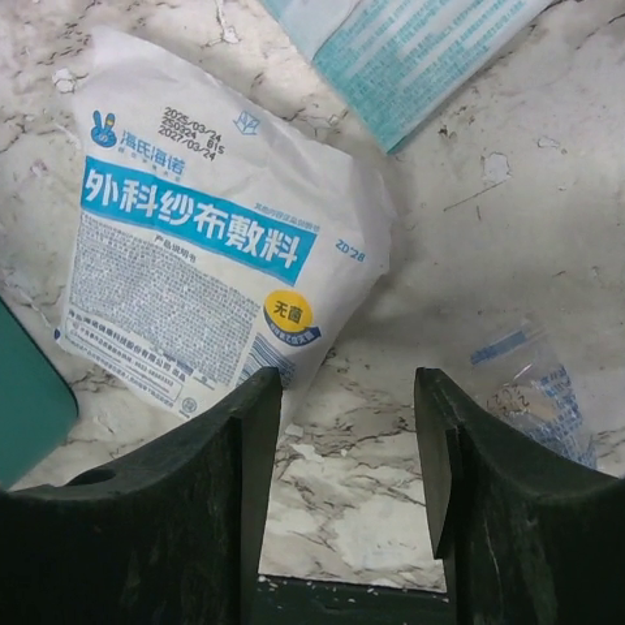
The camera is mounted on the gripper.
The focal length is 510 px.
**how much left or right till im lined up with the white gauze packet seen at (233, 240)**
left by 3.1 cm

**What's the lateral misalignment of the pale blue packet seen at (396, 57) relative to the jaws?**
right by 1.3 cm

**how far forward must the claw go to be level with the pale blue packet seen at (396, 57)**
4.1 cm

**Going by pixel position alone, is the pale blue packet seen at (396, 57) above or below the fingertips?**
above

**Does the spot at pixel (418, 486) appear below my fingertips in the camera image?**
yes

